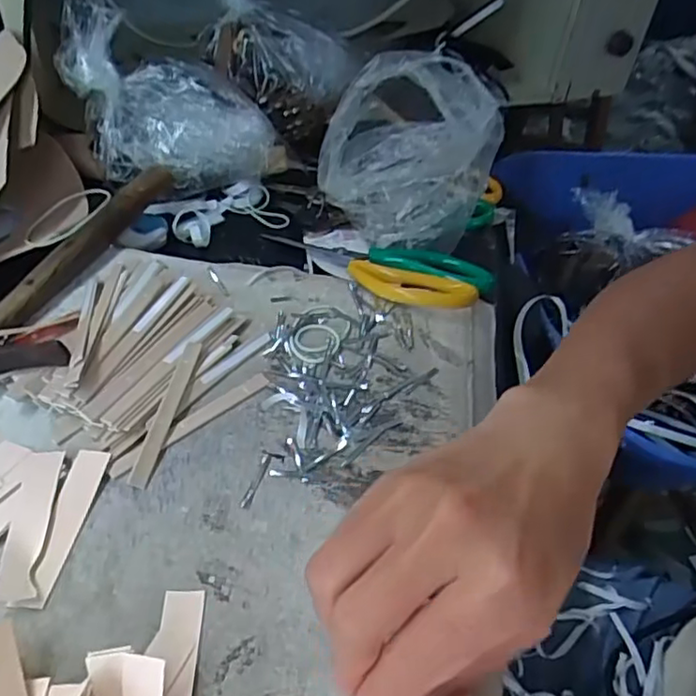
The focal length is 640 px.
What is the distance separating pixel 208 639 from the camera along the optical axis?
0.951 ft

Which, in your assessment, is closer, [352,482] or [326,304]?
[352,482]

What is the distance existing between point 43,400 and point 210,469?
0.345 ft

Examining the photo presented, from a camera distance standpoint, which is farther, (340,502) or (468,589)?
(340,502)

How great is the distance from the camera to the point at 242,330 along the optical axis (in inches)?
16.76

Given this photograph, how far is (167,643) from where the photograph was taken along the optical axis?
28.7 centimetres

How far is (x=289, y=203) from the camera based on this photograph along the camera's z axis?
57.4 centimetres

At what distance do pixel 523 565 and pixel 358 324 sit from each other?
26.3 cm

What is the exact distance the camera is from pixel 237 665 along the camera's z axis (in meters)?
0.282

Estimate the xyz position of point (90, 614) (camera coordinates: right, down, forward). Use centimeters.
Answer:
(-11.8, 12.2, 29.4)

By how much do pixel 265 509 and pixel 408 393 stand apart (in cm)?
11.5

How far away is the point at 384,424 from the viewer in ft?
1.243

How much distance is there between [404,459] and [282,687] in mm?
136

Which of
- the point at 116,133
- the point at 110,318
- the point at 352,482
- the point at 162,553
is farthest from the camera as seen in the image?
the point at 116,133

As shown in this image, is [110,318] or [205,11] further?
[205,11]

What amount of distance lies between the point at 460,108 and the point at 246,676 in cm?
40.3

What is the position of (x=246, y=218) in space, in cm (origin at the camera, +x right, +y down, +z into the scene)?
(-9.0, -11.5, 56.9)

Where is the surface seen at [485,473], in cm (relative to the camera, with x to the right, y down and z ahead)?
(4.7, 4.3, 21.8)

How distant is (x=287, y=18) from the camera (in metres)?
0.601

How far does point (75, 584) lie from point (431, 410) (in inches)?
8.40

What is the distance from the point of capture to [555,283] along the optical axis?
769 mm

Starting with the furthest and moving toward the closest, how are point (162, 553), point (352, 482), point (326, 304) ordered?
point (326, 304) > point (352, 482) > point (162, 553)

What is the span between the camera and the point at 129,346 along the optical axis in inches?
15.23
